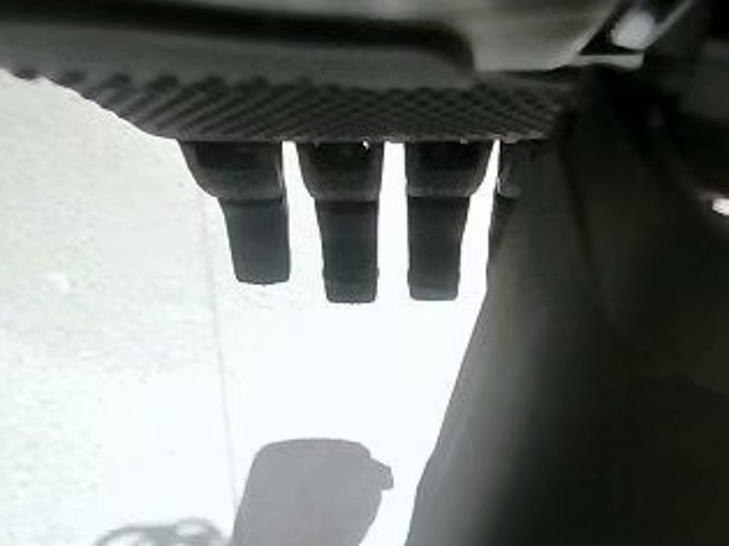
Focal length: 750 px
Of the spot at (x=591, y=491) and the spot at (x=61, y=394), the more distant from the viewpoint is the spot at (x=61, y=394).
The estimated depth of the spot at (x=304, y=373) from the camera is 0.579 m.
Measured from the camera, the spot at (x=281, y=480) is 0.541 m away.
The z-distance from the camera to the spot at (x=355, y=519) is 0.530 m.
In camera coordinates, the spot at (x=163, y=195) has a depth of 0.643 m.
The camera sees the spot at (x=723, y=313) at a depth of 0.052 m.
